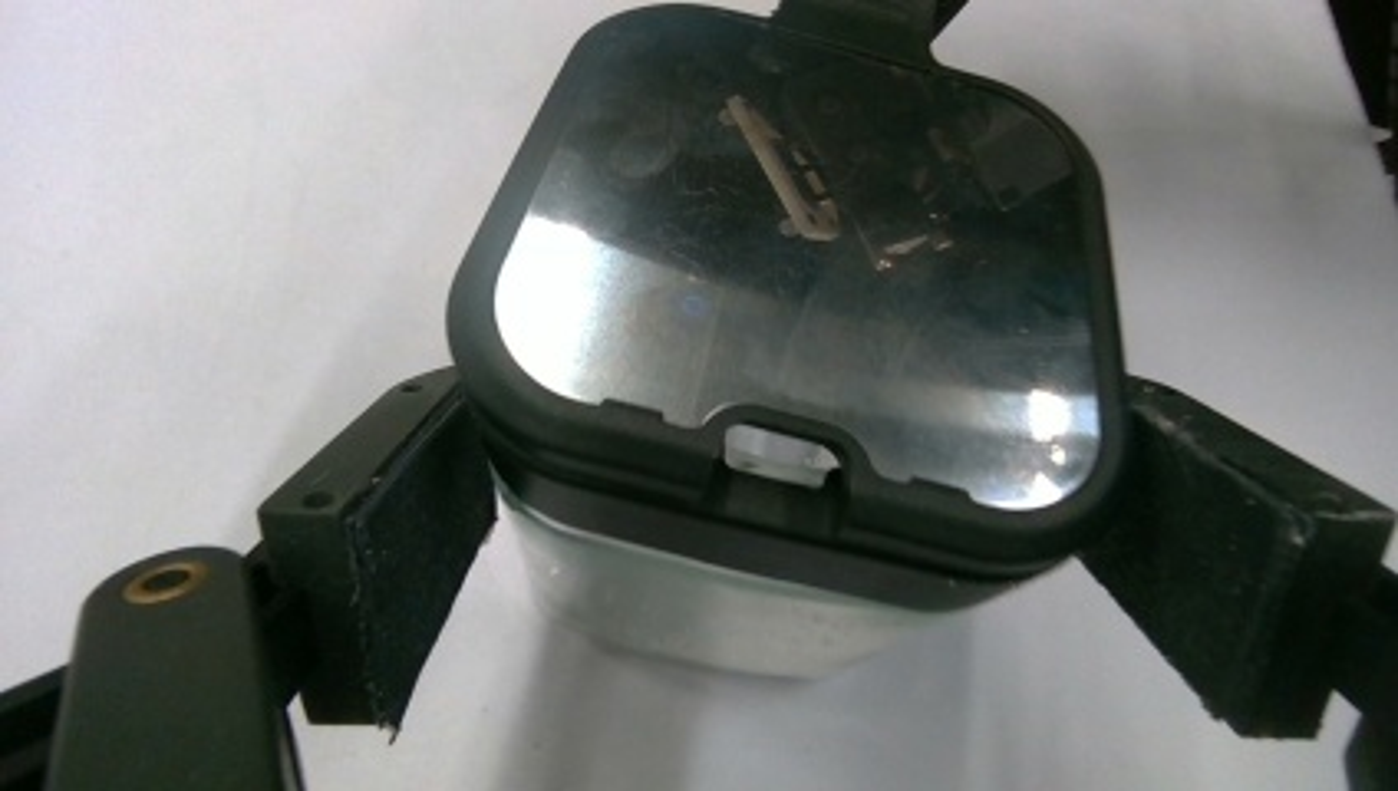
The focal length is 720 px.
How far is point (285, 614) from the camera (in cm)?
6.4
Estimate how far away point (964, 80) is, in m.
0.089
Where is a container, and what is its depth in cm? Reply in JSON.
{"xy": [783, 314], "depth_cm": 8.0}
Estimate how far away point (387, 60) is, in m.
0.215
